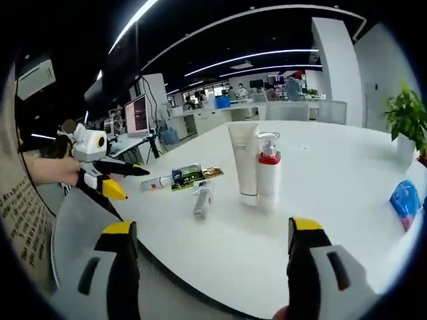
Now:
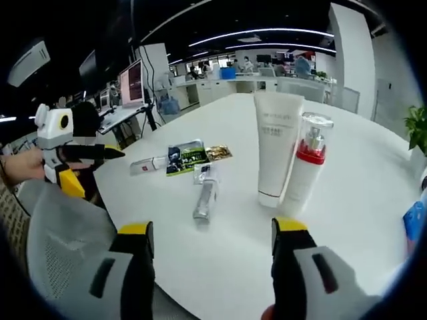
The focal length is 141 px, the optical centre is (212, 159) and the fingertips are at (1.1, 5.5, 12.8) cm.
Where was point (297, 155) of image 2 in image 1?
[260, 161]
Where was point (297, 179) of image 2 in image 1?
[263, 179]
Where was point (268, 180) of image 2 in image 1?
[246, 183]
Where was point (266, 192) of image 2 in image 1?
[246, 193]
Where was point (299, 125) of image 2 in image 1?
[257, 141]
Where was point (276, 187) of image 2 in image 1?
[252, 187]
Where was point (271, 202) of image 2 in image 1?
[252, 200]
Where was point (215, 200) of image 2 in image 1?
[209, 203]
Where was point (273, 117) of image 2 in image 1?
[241, 138]
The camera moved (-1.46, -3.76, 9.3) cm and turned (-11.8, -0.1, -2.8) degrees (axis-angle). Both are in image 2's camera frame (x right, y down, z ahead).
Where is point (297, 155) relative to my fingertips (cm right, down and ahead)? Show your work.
Same point in image 1: (260, 161)
Lens distortion: too large to triangulate
Estimated depth ≈ 14.3 cm
Right of the camera ≈ 10.0 cm
Down from the camera ≈ -0.5 cm
Offset = (right, down, depth) - fingertips = (10.0, -0.5, 14.3) - (1.1, 5.5, 12.8) = (8.9, -6.0, 1.5) cm
If I closed now, would that point be between the fingertips? no
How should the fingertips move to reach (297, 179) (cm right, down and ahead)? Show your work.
Same point in image 1: (263, 179)
Lens distortion: too large to triangulate
Estimated depth ≈ 15.4 cm
Right of the camera ≈ 10.9 cm
Down from the camera ≈ 2.5 cm
Offset = (right, down, depth) - fingertips = (10.9, 2.5, 15.4) - (1.1, 5.5, 12.8) = (9.8, -3.0, 2.6) cm
If I closed now, would that point be between the fingertips? no
